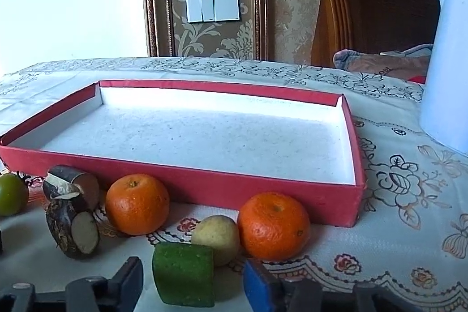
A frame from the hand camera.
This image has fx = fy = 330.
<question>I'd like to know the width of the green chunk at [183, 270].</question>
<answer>2.9 cm</answer>
